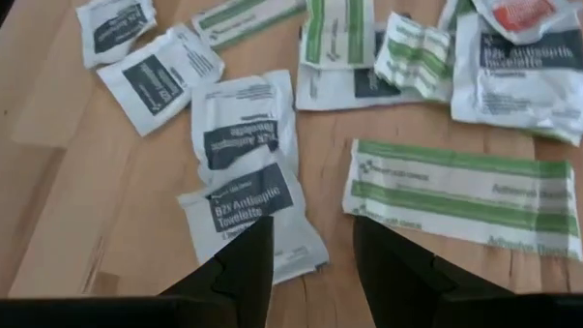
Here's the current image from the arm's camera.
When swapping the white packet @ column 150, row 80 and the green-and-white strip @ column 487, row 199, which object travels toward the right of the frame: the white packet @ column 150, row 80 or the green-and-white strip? the white packet
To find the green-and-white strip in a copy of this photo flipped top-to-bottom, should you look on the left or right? right
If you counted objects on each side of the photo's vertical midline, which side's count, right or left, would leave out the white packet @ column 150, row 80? right
